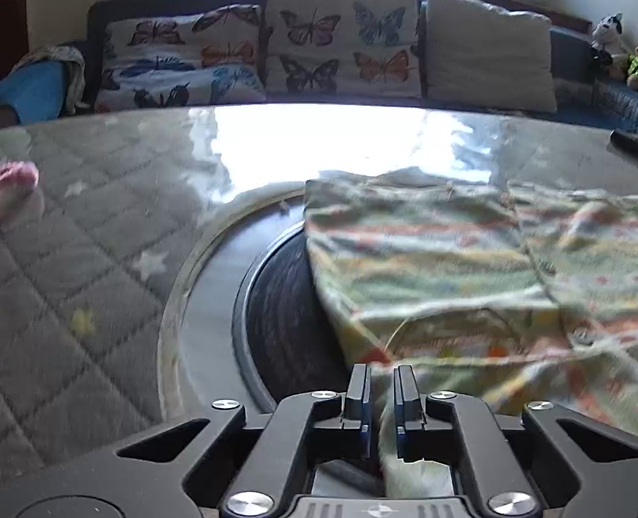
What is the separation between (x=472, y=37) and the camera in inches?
63.57

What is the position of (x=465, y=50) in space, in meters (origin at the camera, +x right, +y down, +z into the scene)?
(0.577, -0.863, 1.634)

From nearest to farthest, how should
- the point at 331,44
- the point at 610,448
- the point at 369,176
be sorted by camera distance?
1. the point at 610,448
2. the point at 369,176
3. the point at 331,44

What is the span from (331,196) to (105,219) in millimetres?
174

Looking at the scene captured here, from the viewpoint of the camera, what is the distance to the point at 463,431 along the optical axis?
0.266 feet

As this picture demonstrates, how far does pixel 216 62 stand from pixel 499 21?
1.155 metres

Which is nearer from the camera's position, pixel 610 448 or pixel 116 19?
pixel 610 448

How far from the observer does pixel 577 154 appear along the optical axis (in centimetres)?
48.4

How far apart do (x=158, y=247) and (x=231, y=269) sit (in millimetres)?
56

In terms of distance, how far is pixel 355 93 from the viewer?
5.304ft

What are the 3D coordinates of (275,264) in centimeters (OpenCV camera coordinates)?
(-2.8, 0.3, 28.8)

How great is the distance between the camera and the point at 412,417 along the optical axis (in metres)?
0.104

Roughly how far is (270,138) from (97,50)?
1.511 metres

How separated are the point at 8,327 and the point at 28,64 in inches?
58.67

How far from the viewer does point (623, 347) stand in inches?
8.41

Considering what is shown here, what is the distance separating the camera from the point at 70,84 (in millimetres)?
1335

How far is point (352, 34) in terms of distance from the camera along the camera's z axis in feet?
5.105

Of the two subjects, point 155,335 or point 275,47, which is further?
point 275,47

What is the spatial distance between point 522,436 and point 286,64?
5.544 ft

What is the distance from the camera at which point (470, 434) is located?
79mm

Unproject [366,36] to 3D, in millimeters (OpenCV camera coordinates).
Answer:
(160, -850, 1566)

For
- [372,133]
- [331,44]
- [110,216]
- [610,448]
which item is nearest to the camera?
[610,448]

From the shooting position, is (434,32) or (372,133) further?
(434,32)
